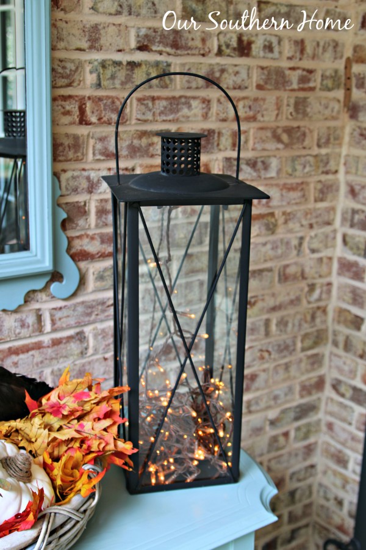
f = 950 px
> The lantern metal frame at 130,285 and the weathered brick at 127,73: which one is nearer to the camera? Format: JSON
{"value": "lantern metal frame"}
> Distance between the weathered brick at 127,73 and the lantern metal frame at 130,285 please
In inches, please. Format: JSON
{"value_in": 21.1}
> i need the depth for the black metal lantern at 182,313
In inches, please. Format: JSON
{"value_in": 72.9}
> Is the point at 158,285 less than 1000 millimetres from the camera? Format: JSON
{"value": false}
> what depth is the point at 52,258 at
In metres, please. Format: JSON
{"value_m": 2.038}
